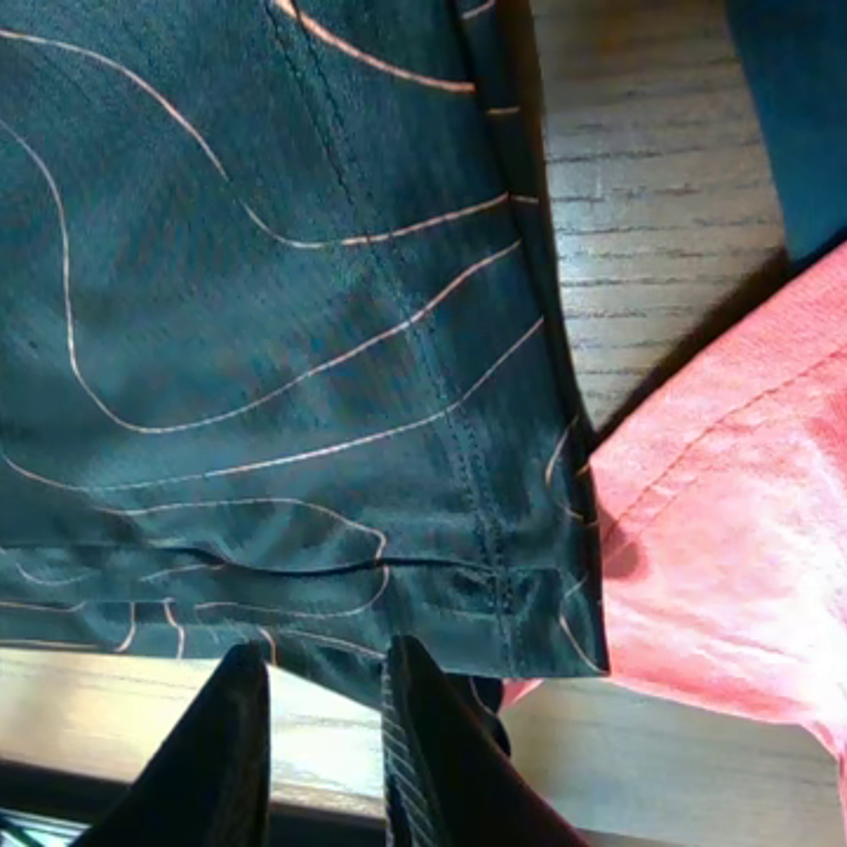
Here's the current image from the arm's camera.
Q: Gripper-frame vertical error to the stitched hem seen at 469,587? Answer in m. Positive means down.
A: 0.024
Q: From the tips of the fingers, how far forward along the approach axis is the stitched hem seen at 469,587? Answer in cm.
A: 5.6
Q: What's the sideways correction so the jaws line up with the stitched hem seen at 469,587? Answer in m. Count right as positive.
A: 0.030
